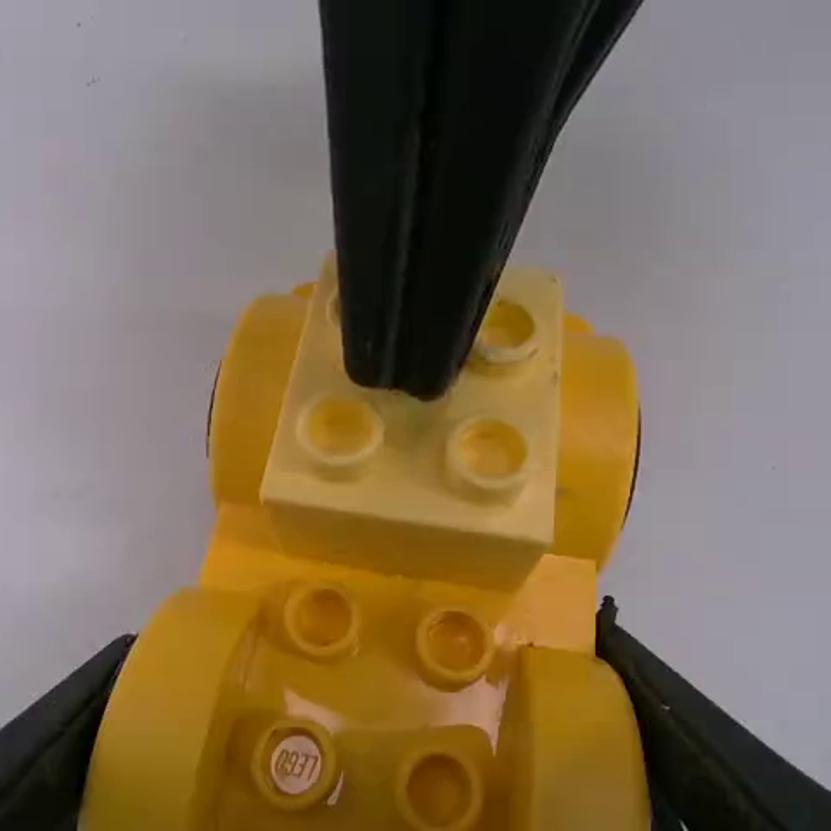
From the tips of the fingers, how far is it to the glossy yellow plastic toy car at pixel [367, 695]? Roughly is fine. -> approximately 2 centimeters
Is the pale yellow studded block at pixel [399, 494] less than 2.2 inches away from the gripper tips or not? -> yep
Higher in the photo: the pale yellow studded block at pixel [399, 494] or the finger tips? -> the pale yellow studded block at pixel [399, 494]
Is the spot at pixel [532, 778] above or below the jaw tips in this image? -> below
